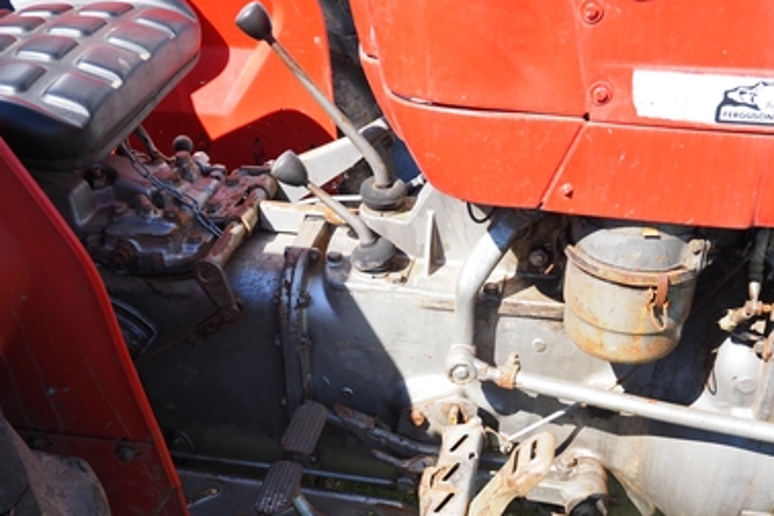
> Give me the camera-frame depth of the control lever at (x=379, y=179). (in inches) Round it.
72 in.
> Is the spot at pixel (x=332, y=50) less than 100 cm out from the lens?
Nope.
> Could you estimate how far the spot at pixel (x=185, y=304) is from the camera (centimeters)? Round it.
182 cm.
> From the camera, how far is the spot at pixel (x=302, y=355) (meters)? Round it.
1.84 m.
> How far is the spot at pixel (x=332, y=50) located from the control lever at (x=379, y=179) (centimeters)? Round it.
44 cm.
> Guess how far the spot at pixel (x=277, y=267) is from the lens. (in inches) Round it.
72 in.
